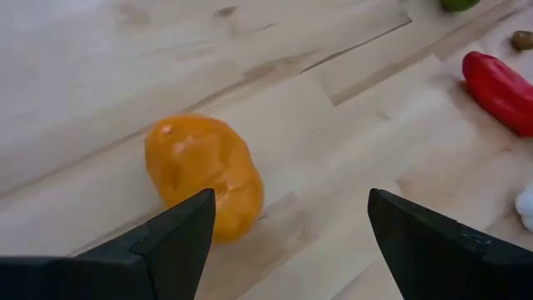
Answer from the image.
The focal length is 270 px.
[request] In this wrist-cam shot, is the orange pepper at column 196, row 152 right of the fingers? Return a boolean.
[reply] False
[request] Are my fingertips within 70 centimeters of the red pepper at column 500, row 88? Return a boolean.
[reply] True
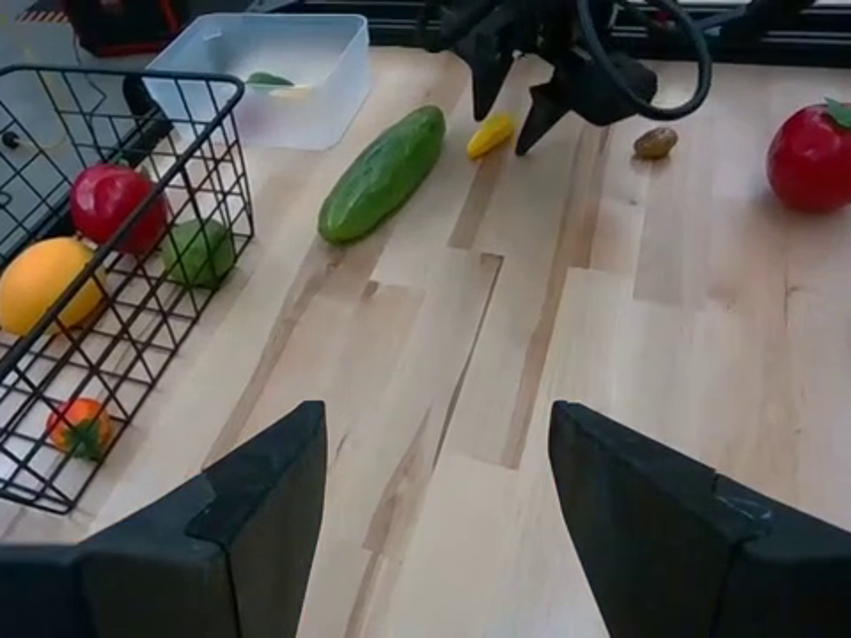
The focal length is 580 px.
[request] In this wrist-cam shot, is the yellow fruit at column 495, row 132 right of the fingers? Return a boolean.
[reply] True
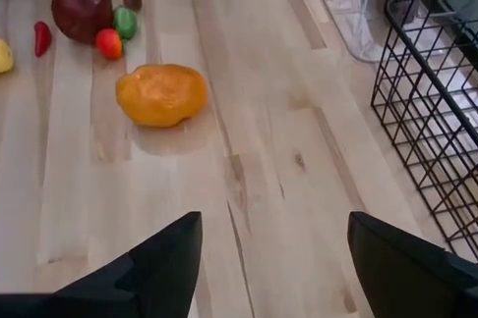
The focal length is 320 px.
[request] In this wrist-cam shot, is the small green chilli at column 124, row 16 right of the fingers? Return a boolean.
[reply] False
